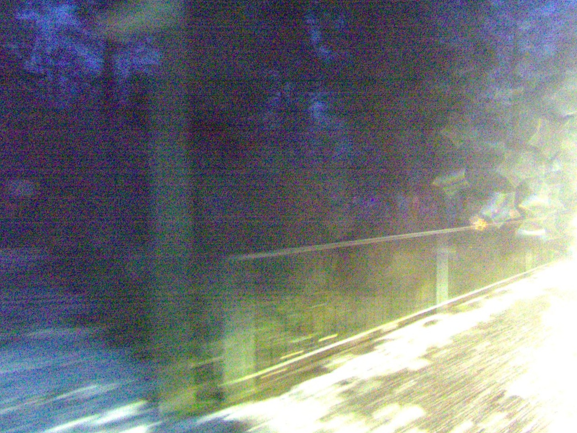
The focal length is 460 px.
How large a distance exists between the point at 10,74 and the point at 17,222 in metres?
3.85

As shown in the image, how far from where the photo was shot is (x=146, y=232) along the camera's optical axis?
4.07 meters

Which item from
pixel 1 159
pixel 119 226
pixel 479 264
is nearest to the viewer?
pixel 119 226

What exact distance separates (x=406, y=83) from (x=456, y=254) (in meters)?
2.14

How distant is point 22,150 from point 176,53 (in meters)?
9.78

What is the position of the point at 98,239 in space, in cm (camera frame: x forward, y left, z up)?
(419, 173, -20)

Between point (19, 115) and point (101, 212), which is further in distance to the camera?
point (19, 115)

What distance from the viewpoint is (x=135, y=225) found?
181 inches

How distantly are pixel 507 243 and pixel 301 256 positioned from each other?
11.5 feet

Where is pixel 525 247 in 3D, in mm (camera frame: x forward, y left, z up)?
(7288, -3716, -454)

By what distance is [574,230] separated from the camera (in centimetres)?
945

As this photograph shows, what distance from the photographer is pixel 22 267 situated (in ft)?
22.1

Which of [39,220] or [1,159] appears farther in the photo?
[1,159]

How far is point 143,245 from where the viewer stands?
4172mm

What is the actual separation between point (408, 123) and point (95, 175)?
415cm

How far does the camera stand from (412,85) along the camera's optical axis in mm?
5788

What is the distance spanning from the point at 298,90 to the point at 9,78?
22.3ft

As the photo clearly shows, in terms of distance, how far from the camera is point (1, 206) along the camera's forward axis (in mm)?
8309

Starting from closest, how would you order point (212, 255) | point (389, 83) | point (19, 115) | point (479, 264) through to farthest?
point (389, 83)
point (212, 255)
point (479, 264)
point (19, 115)

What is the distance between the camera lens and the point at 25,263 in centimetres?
711

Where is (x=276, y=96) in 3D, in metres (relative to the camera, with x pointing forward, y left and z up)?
(8.78, 0.23, 2.24)

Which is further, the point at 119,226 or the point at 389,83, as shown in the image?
the point at 389,83

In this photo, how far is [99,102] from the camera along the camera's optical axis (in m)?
13.6
